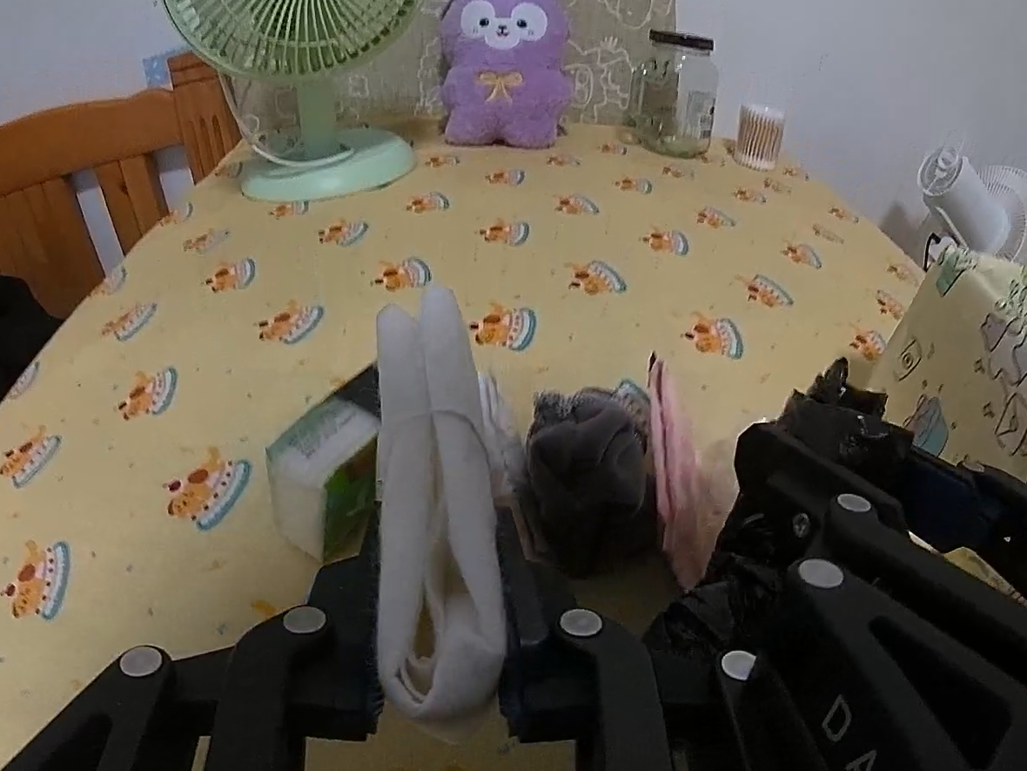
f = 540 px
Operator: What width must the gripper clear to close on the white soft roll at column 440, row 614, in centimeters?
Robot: Approx. 1.8 cm
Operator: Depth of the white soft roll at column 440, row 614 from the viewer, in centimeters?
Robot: Approx. 7.5 cm
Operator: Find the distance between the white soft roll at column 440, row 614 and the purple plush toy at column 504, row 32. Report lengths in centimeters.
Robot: Approx. 56.0 cm
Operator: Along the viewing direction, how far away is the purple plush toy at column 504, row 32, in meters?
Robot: Approx. 0.467 m
